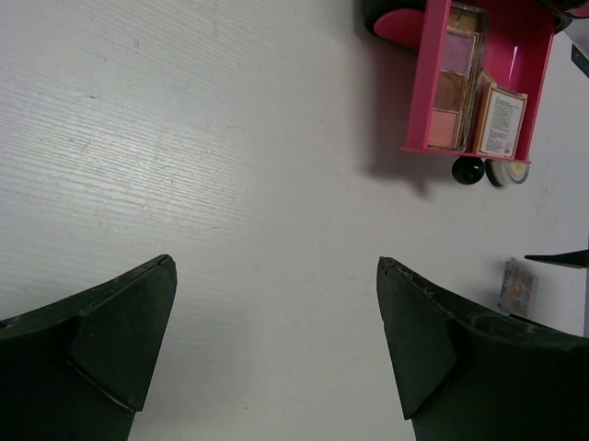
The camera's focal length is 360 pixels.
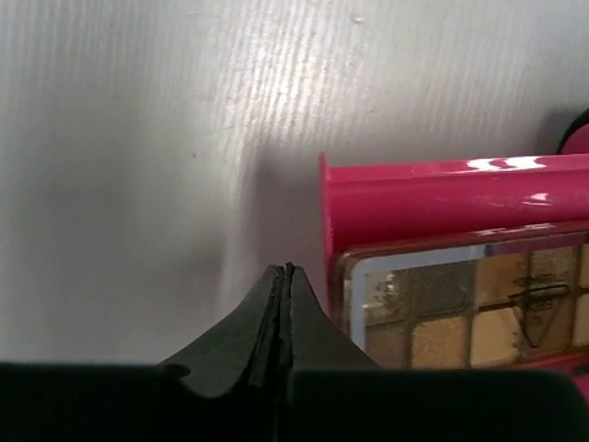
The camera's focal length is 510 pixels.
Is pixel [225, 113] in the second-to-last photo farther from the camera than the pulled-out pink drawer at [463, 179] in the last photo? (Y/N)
Y
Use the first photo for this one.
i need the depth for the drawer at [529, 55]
38.3 centimetres
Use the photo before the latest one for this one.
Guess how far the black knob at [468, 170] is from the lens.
35.7 centimetres
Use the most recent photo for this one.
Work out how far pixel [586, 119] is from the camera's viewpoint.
22.2 centimetres
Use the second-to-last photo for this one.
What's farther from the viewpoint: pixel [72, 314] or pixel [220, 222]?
Pixel [220, 222]
